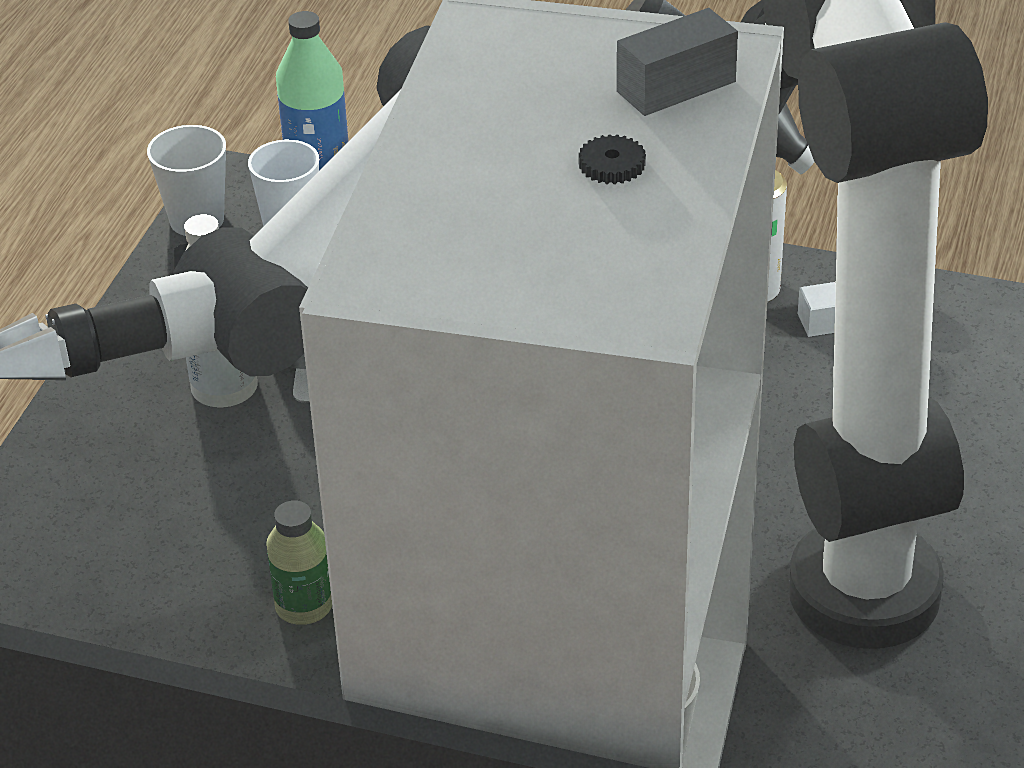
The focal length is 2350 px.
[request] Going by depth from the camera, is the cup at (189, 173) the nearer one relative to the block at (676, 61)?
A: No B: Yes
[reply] A
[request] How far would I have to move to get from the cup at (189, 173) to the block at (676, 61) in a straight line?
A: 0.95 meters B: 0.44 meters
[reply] A
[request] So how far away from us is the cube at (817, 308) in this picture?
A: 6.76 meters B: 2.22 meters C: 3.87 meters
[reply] B
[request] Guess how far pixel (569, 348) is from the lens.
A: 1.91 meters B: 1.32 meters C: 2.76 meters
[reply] B
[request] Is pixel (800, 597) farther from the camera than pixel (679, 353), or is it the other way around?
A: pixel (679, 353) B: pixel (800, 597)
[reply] B
